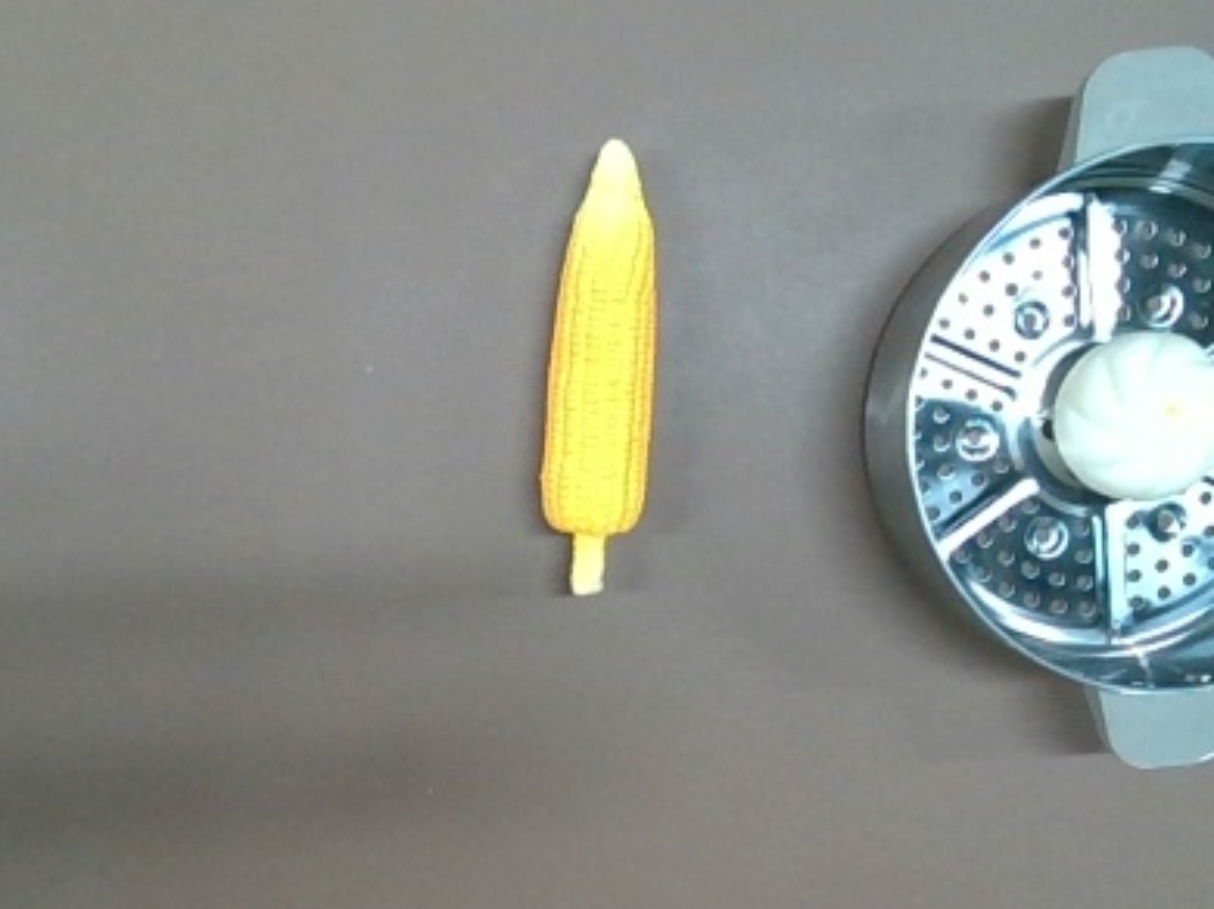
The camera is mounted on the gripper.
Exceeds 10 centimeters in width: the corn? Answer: No.
